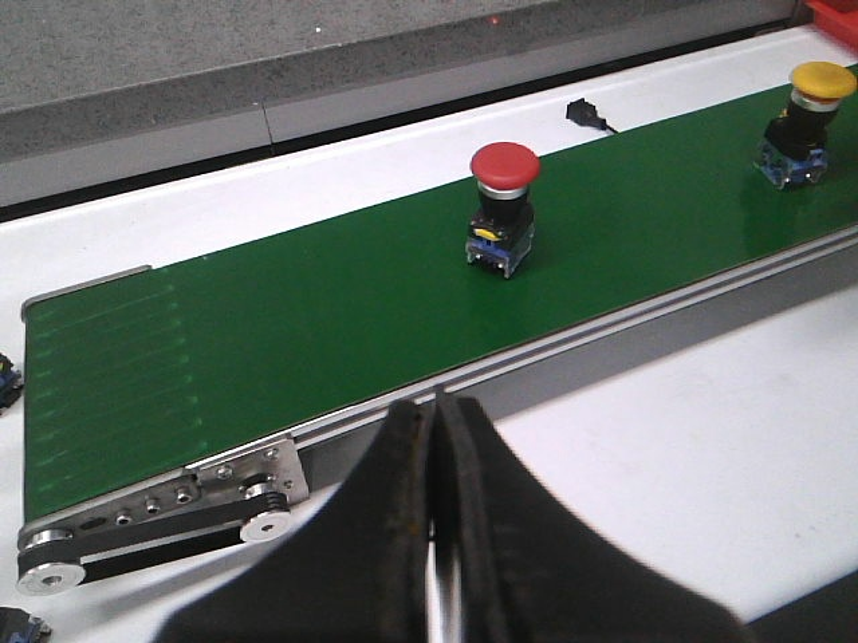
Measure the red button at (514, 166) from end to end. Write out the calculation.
Physical span ≈ 3.5 cm
Opposite edges: (471, 166), (539, 166)
Span in the image = 539 - 471 = 68 px
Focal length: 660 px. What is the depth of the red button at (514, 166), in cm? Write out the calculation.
Distance = focal length · physical span / span in the image = 660 · 3.5 / 68 = 34.0 cm
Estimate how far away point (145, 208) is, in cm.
56.6
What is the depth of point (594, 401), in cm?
42.2
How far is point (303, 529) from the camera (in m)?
0.075
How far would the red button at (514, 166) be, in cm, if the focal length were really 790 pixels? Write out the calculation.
Distance = focal length · physical span / span in the image = 790 · 3.5 / 68 = 40.7 cm
